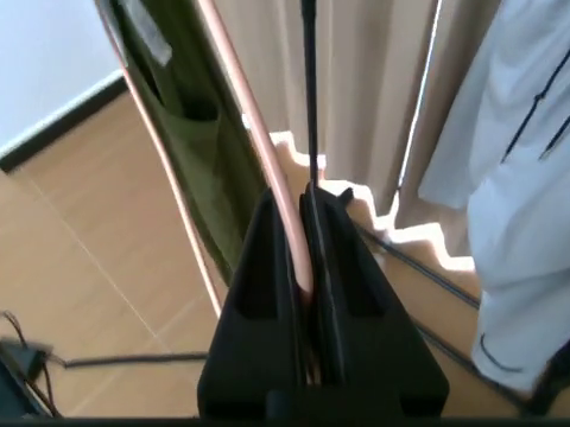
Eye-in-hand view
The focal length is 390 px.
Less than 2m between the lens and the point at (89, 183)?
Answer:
Yes.
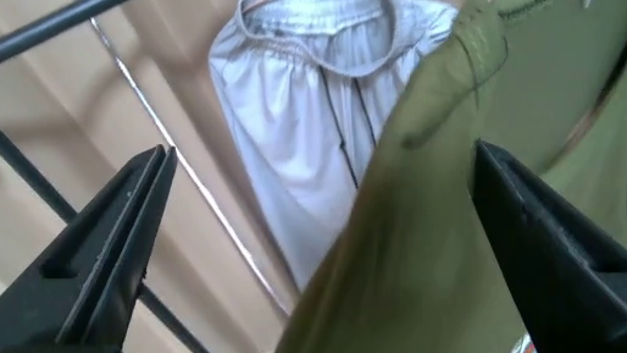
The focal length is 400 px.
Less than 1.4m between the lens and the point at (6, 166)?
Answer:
Yes.
